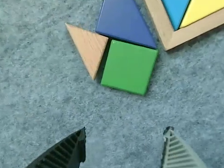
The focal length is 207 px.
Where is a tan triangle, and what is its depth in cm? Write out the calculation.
Location: (89, 45)
Opposite edges: (78, 52), (107, 37)
Span in the image = √((107 - 78)² + (52 - 37)²) = 33 px
Actual span ≈ 2.4 cm
Depth = focal length × actual span / span in the image = 207 × 2.4 / 33 = 15.1 cm
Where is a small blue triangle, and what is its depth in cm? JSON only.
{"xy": [175, 3], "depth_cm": 14.2}
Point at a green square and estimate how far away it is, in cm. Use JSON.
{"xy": [129, 67], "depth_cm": 15.6}
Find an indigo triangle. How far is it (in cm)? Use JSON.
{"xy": [123, 18], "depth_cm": 14.9}
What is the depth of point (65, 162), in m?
0.10
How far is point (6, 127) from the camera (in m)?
0.19
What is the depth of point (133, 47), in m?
0.15
